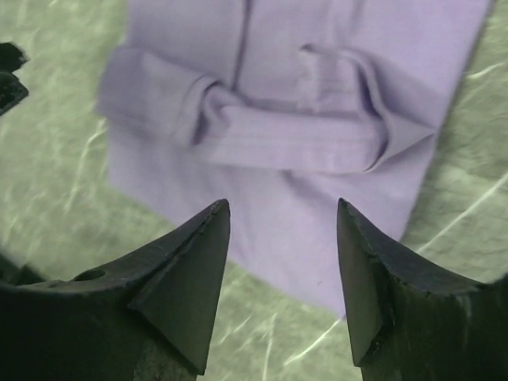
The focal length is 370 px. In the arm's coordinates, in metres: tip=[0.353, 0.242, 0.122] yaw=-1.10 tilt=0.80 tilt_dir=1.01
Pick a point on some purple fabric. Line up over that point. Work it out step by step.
Purple fabric: at (282, 78)
Spot straight below the gripper: (345, 171)
Offset right in the image ≈ -0.060 m
Offset up in the image ≈ 0.053 m
Image right, in the arm's axes = (cos(yaw), sin(yaw)) = (cos(-1.10), sin(-1.10)) = (0.454, -0.891)
Image up, in the arm's axes = (-sin(yaw), cos(yaw)) = (0.891, 0.454)
Move = offset right · image right + offset up · image up = -0.060 · (0.454, -0.891) + 0.053 · (0.891, 0.454) = (0.020, 0.078) m
New position = tip + move = (0.353, 0.242) + (0.020, 0.078) = (0.373, 0.320) m
Distance to move = √(0.020² + 0.078²) = 0.081 m
Lined up before moving (within 0.02 m)? 0.081 ≥ 0.02, so no
